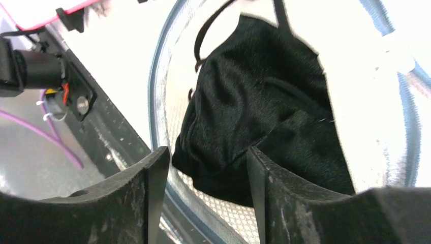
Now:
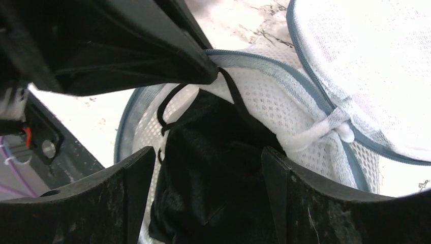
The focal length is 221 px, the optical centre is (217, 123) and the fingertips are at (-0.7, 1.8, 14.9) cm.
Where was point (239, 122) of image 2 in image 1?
[280, 53]
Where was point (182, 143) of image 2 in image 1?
[215, 76]
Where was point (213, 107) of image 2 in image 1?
[253, 34]
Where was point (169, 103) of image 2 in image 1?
[207, 31]
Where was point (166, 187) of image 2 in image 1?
[194, 119]
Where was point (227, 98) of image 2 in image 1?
[271, 21]
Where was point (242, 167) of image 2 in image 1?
[276, 107]
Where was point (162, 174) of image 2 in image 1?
[191, 106]
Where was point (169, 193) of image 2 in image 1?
[197, 124]
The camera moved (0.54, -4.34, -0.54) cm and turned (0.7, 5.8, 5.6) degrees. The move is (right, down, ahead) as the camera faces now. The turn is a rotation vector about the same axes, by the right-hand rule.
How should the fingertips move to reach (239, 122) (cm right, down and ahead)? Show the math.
Match in image 1: (280, 53)
Lens distortion: small
With the camera's turn undone = (280, 53) rotated by (-0.7, -5.8, -5.6) degrees = (250, 53)
Shift in y = 53 - 122 = -69 px
Pixels from centre = 53 - 123 = -70 px
Depth = (focal length × move down - pixels from centre × move ahead) / shift = (221 × (-4.34) - (-70) × (-0.54)) / (-69) = (-959.14 - 37.8) / (-69) = -996.94 / (-69) = 14.4 cm
Right of the camera = (x - centre x) × depth / focal length = (239 - 217) × 14.4 / 221 = 1.4 cm
Down from the camera = (y - centre y) × depth / focal length = (122 - 123) × 14.4 / 221 = -0.1 cm
From the fingertips = (right, down, depth) - fingertips = (1.4, -0.1, 14.4) - (-0.7, 1.8, 14.9) = (2.1, -1.9, -0.5) cm
Between the fingers? maybe
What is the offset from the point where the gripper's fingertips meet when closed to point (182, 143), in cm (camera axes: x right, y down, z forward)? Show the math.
Match in image 1: (215, 76)
Lens distortion: small
With the camera's turn undone = (215, 76) rotated by (-0.7, -5.8, -5.6) degrees = (188, 80)
Shift in y = 80 - 143 = -63 px
Pixels from centre = 80 - 123 = -43 px
Depth = (focal length × move down - pixels from centre × move ahead) / shift = (221 × (-4.34) - (-43) × (-0.54)) / (-63) = (-959.14 - 23.22) / (-63) = -982.36 / (-63) = 15.6 cm
Right of the camera = (x - centre x) × depth / focal length = (182 - 217) × 15.6 / 221 = -2.5 cm
Down from the camera = (y - centre y) × depth / focal length = (143 - 123) × 15.6 / 221 = 1.4 cm
From the fingertips = (right, down, depth) - fingertips = (-2.5, 1.4, 15.6) - (-0.7, 1.8, 14.9) = (-1.8, -0.4, 0.7) cm
Between the fingers? maybe
